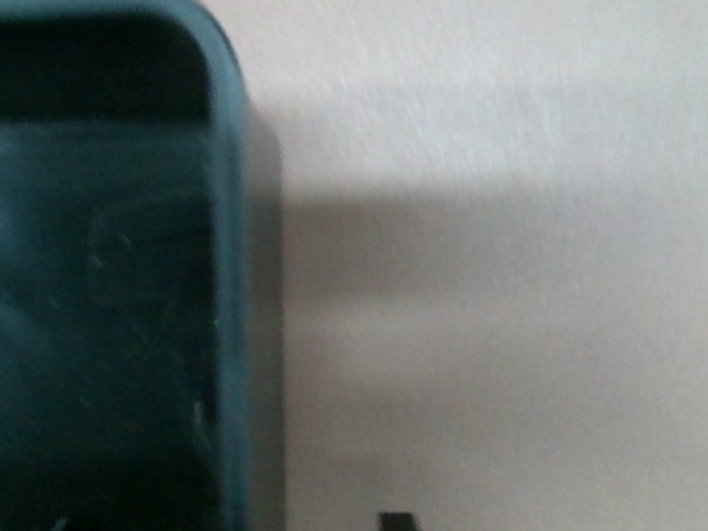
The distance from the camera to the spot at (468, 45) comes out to 19.3 cm.
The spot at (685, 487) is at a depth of 20.4 cm.
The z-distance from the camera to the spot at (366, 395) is 20.5 cm.
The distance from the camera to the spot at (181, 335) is 18.6 cm.
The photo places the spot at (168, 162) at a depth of 18.0 cm.
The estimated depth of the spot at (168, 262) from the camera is 18.4 cm.
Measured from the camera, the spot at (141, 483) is 19.0 cm away.
